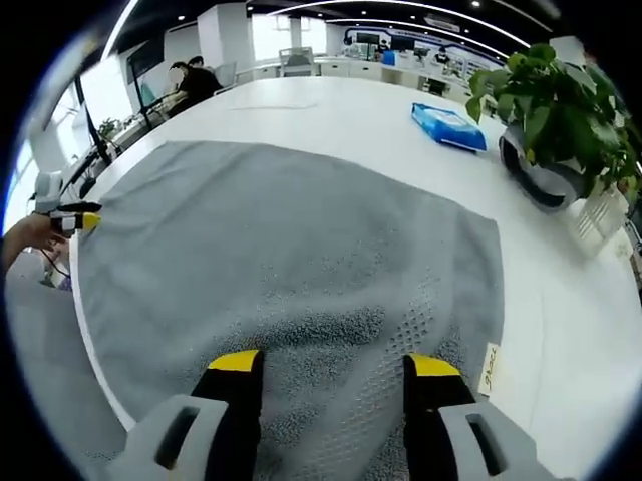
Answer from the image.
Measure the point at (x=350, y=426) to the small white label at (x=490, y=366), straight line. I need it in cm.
~10.6 centimeters.
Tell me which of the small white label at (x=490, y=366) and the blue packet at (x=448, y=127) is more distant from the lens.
The blue packet.
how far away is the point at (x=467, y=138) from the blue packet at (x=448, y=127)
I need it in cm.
~4.0 centimeters.
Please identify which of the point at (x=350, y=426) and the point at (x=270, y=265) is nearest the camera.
The point at (x=350, y=426).
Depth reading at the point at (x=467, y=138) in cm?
~26.9 centimeters.
